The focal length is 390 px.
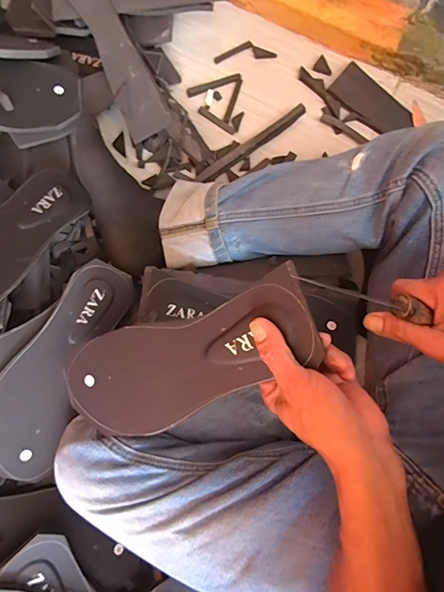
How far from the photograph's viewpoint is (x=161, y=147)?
0.554 metres

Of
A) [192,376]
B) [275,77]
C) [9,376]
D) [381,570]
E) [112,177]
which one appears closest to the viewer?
[381,570]

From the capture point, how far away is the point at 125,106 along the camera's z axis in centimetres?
51.0

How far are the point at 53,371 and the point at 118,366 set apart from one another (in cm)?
11.7

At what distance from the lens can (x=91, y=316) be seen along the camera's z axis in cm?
45.6

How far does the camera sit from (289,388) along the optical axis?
0.934ft

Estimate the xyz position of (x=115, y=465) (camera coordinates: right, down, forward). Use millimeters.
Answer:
(-101, 160, 365)

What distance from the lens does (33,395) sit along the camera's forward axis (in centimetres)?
42.9

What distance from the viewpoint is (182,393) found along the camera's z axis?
34.6 cm

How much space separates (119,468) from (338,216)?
0.347 metres

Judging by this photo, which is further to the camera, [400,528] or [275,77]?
[275,77]

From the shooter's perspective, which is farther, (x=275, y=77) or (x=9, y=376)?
(x=275, y=77)

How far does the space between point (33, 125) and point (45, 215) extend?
4.81 inches

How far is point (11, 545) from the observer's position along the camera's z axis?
1.352 feet

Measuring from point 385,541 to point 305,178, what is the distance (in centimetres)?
35.4

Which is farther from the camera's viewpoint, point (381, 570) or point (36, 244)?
point (36, 244)

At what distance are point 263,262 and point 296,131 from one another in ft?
0.749

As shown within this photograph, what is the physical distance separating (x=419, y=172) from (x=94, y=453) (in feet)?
1.382

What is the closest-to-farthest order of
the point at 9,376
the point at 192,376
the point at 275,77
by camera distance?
the point at 192,376
the point at 9,376
the point at 275,77

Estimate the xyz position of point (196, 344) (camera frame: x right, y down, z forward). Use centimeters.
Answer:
(-2.3, 4.2, 33.7)

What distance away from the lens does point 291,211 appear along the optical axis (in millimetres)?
445

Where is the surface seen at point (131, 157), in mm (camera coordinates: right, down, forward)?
(-132, -203, 557)

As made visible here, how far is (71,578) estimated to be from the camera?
402 millimetres
